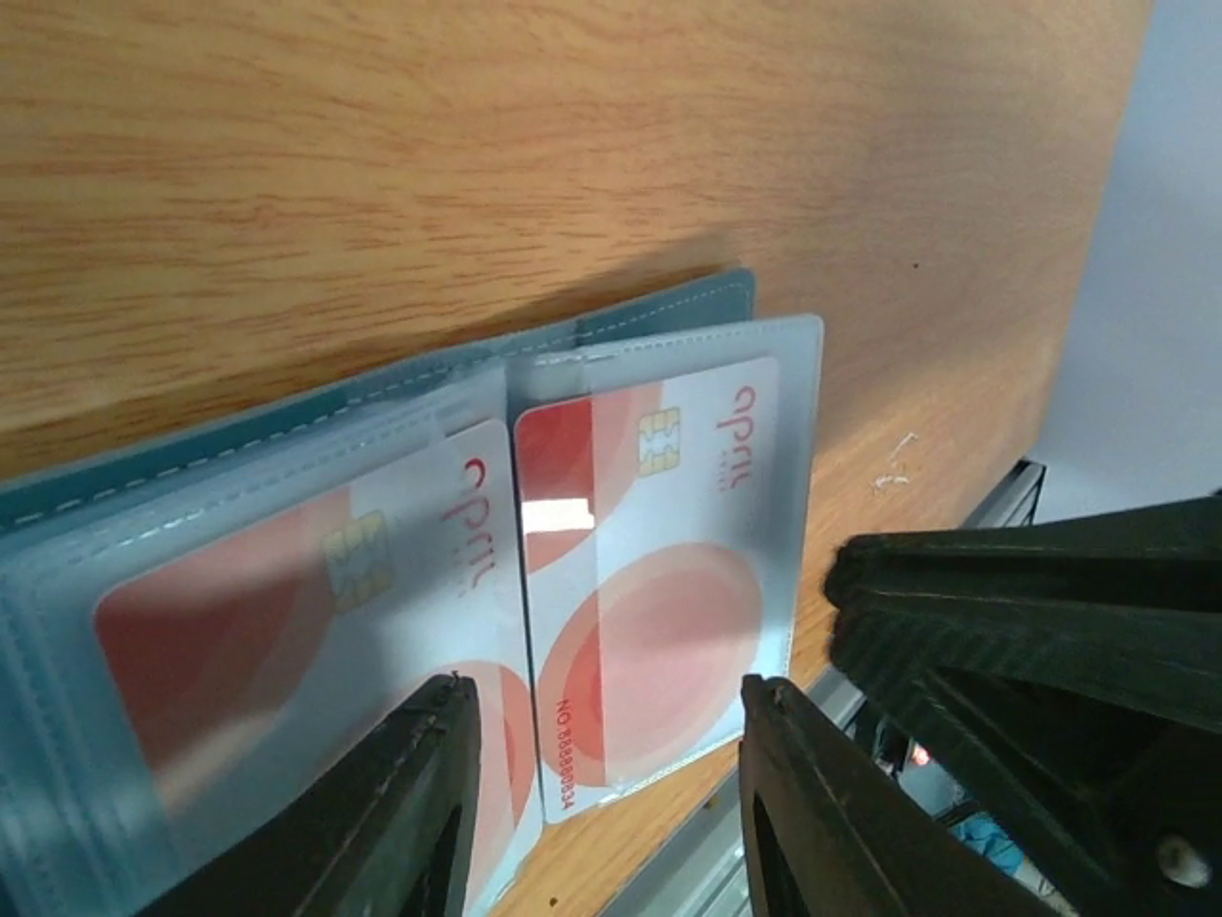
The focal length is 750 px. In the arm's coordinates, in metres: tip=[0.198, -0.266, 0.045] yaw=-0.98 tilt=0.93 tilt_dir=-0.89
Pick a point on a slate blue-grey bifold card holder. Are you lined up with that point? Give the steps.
Slate blue-grey bifold card holder: pixel (96, 841)
Where the gripper would land if lowered vertically: (474, 644)
Offset right in the image: about -0.049 m
Offset up in the image: about 0.004 m
Image right, in the arm's axes = (cos(yaw), sin(yaw)) = (cos(-0.98), sin(-0.98)) = (0.557, -0.830)
Image up, in the arm's axes = (-sin(yaw), cos(yaw)) = (0.830, 0.557)
Move = offset right * image right + offset up * image up = -0.049 * (0.557, -0.830) + 0.004 * (0.830, 0.557) = (-0.024, 0.043) m
Target = tip + move = (0.198, -0.266) + (-0.024, 0.043) = (0.174, -0.223) m
Length of the move = sqrt((-0.024)^2 + 0.043^2) = 0.049 m
Lined up (within 0.02 m)? 0.049 >= 0.02, so no
